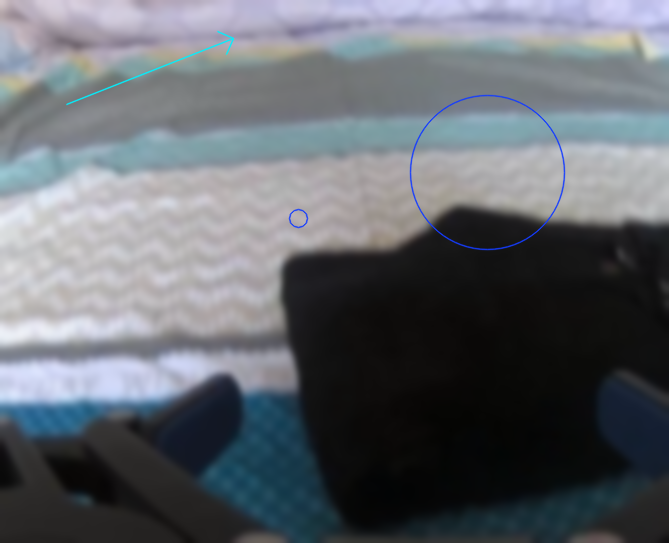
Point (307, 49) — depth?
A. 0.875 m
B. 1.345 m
A
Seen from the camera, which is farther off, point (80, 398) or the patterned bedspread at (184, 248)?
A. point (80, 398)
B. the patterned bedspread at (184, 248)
B
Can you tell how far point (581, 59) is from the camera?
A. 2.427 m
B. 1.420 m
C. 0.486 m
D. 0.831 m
D
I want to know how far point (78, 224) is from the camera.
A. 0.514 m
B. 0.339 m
A
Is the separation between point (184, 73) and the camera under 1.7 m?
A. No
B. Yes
B
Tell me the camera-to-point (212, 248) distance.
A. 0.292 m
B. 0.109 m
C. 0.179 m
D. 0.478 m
D
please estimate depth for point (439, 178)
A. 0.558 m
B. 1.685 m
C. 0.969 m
A
